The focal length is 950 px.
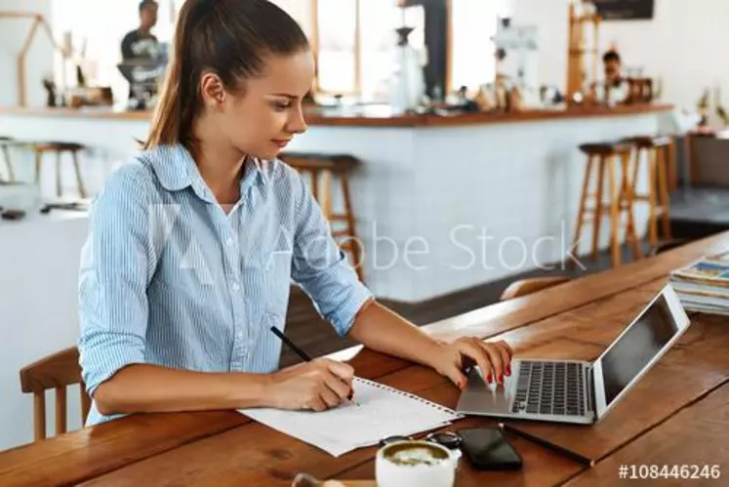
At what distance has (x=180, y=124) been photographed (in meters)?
1.57

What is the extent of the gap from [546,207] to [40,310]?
13.1 ft

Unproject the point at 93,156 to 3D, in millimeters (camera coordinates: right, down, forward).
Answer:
(-1836, -588, 6426)

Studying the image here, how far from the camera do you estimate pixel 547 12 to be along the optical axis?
8266 mm

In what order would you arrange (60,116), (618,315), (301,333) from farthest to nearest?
(60,116)
(301,333)
(618,315)

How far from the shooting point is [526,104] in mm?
6129

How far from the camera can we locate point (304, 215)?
1787 mm

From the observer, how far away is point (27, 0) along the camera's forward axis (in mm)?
7910

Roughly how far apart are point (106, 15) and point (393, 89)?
4726mm

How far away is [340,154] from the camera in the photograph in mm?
5180

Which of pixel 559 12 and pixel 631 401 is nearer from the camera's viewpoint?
pixel 631 401

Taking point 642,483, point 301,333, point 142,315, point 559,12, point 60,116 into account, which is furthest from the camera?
point 559,12

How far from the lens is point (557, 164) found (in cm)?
615

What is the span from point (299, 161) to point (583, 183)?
7.23 feet

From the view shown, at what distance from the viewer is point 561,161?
20.3ft

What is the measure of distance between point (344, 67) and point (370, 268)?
5490mm

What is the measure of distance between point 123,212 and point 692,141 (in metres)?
8.51

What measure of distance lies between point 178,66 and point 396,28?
4.36 m

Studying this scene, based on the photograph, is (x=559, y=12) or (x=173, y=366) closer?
(x=173, y=366)

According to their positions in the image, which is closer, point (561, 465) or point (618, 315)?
point (561, 465)

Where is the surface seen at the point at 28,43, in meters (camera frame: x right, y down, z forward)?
(-2.79, -1.66, 7.88)

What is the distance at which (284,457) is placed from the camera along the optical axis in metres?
1.20

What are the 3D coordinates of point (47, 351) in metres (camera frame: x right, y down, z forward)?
(-0.94, 0.32, 2.80)
